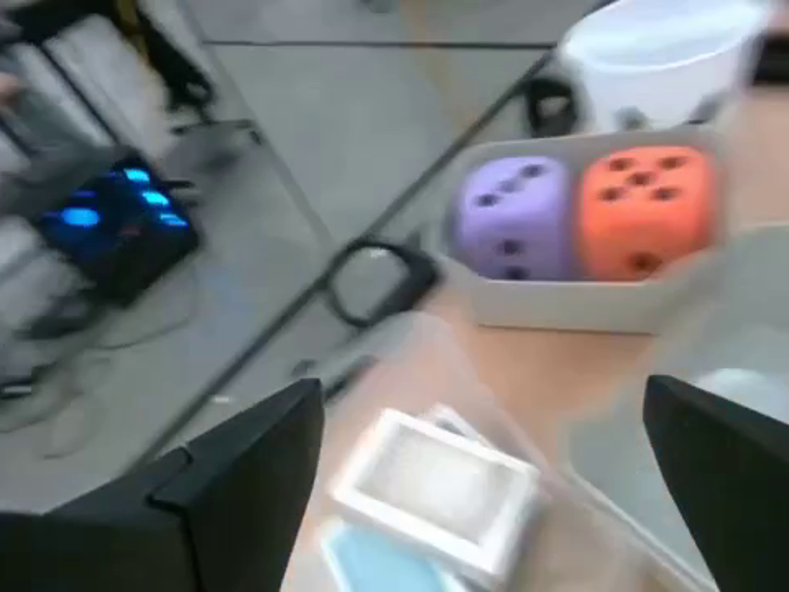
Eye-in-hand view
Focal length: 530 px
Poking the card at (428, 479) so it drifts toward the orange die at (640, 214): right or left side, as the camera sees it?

left

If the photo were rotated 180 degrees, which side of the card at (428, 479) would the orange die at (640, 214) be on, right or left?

left

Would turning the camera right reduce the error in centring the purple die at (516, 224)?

yes

